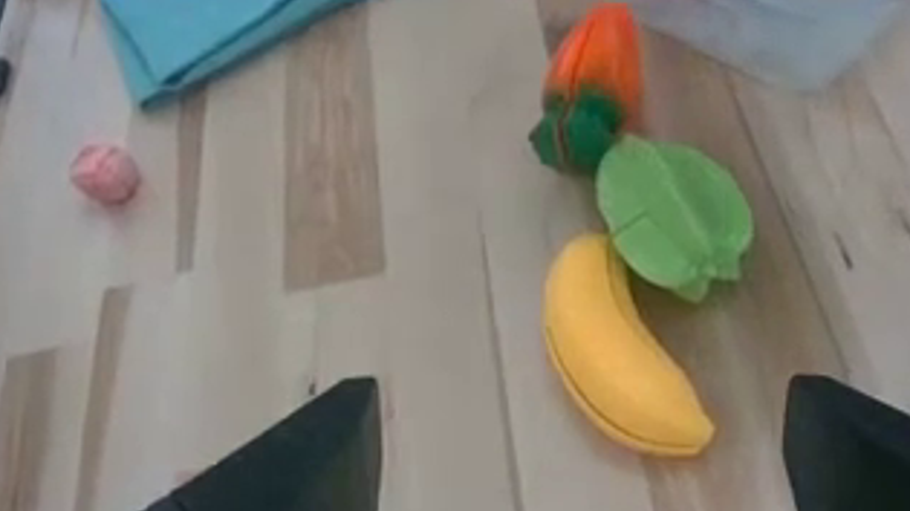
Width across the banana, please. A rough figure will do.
33 millimetres
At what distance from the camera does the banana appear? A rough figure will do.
319 millimetres
